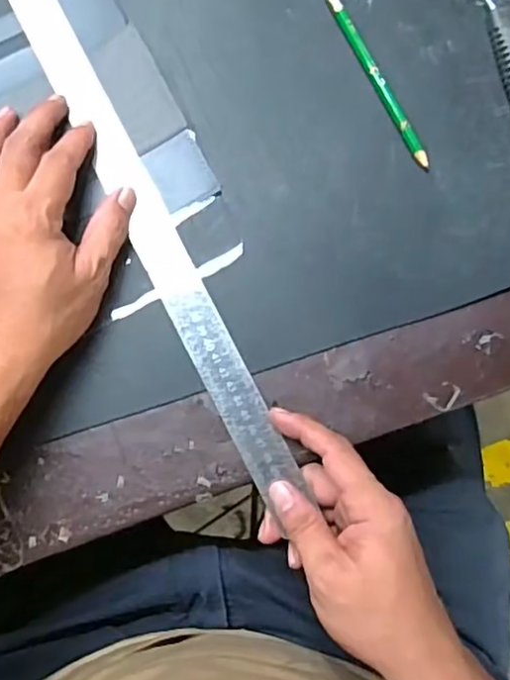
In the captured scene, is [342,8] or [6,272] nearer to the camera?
[6,272]

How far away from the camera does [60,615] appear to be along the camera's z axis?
1.486 ft

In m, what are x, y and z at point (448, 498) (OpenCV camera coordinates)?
(0.160, 0.131, 0.521)

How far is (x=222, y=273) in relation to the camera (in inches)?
15.84

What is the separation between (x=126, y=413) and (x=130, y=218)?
0.405 ft

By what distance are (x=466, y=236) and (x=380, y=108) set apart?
102mm

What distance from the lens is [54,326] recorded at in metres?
0.359

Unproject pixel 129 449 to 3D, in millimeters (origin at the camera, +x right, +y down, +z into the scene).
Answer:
(-78, 68, 393)

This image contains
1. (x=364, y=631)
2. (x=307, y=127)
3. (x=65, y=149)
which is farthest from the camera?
(x=307, y=127)

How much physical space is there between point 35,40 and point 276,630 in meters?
0.431

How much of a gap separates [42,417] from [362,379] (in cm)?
20.2

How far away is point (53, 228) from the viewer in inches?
14.03

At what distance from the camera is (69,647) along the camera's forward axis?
445 millimetres

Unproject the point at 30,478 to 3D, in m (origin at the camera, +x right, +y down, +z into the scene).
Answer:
(-0.137, 0.085, 0.389)

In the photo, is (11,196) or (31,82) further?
(31,82)

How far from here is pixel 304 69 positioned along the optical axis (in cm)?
42.1

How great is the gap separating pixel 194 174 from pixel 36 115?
0.335ft

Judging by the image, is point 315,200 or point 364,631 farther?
point 315,200

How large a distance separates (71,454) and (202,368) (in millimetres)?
96

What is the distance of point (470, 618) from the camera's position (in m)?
0.486

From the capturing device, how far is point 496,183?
1.349 feet

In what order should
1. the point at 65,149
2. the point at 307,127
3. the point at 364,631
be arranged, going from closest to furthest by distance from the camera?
the point at 364,631
the point at 65,149
the point at 307,127

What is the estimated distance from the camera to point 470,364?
404mm
